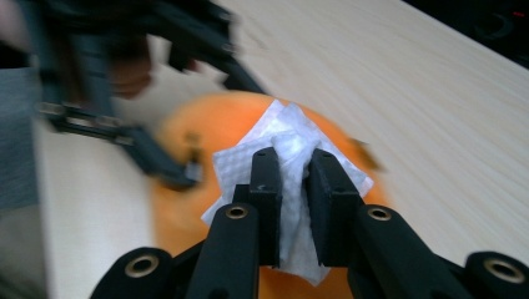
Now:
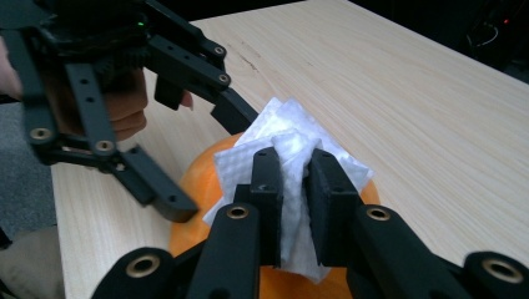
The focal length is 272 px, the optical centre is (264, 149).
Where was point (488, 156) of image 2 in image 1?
[506, 155]
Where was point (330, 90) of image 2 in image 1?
[343, 76]
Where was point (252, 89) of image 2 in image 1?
[261, 69]
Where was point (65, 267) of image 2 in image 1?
[56, 254]
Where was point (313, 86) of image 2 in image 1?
[326, 71]
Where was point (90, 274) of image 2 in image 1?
[84, 263]
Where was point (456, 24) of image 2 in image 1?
[466, 14]
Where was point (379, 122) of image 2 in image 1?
[394, 113]
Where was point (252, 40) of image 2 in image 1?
[261, 17]
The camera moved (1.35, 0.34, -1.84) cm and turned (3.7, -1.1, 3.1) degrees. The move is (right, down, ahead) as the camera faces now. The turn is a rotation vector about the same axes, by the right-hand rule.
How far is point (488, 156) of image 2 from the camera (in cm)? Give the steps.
In image 1: (506, 155)
Lens distortion: small
Corrected for the turn = (506, 155) rotated by (-3.7, 1.1, -3.1) degrees = (516, 159)
Parallax in x = 516 - 488 = 28 px
Pixels from centre = 516 - 264 = 252 px
Depth = (focal length * move right - pixels from centre * move ahead) / parallax = (272 * 1.35 - 252 * (-1.84)) / 28 = (367.2 - (-463.68)) / 28 = 830.88 / 28 = 29.7 cm
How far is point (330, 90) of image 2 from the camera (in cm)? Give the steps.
In image 1: (343, 76)
Lens distortion: small
Corrected for the turn = (343, 76) rotated by (-3.7, 1.1, -3.1) degrees = (344, 90)
Parallax in x = 344 - 330 = 14 px
Pixels from centre = 344 - 264 = 80 px
Depth = (focal length * move right - pixels from centre * move ahead) / parallax = (272 * 1.35 - 80 * (-1.84)) / 14 = (367.2 - (-147.2)) / 14 = 514.4 / 14 = 36.7 cm
